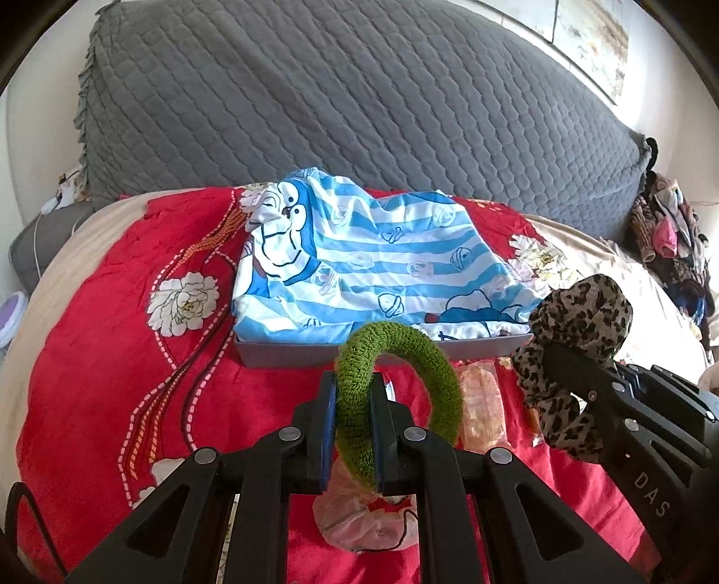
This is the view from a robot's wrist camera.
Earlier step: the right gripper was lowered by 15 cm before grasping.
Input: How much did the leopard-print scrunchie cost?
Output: I can't tell its price from the photo.
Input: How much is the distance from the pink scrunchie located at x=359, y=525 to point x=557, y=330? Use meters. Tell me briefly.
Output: About 0.165 m apart.
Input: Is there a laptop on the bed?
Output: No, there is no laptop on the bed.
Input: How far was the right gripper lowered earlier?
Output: 15 cm
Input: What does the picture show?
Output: Two black grippers hold a green loop and a leopard-print scrunchie over a bed with a red floral cover, where a blue striped cartoon cloth lies over a grey tray.
